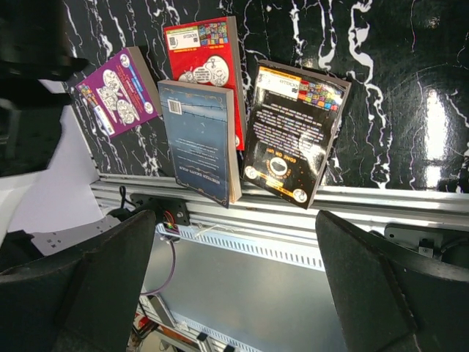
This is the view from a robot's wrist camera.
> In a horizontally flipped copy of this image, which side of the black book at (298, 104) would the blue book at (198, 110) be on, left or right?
right
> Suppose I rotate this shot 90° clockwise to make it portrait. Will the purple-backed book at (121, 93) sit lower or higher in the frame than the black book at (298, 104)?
higher
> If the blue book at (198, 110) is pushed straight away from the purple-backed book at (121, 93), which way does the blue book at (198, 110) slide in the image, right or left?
right
